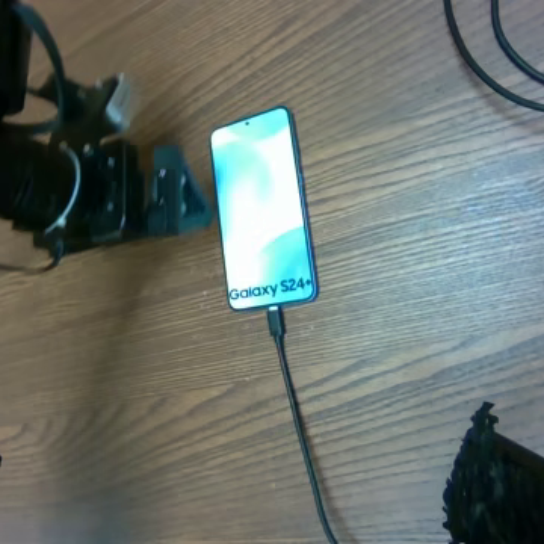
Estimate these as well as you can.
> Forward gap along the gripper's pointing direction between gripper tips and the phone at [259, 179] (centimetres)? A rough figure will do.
32 centimetres
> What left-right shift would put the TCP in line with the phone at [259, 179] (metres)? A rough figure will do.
Right by 0.03 metres
